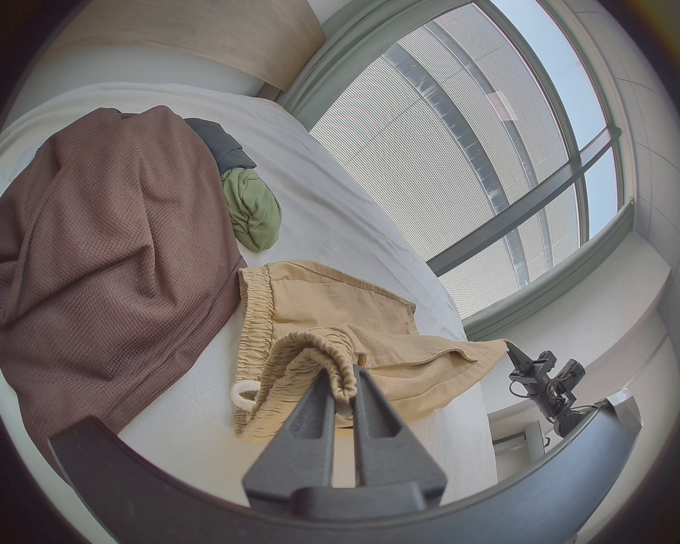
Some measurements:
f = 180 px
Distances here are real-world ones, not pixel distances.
Straight-line distance, pixel (x=436, y=259) to pixel (x=186, y=176): 62 in.
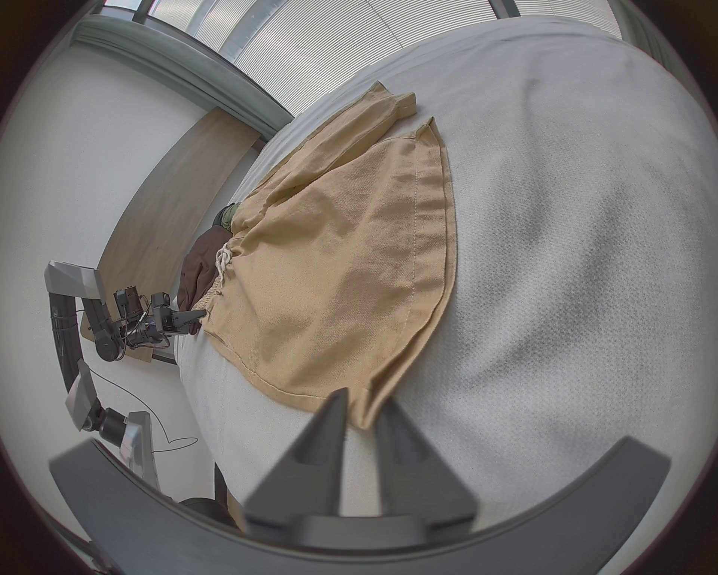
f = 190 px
Straight-line distance, pixel (x=266, y=150) to pixel (x=206, y=361): 45 in.
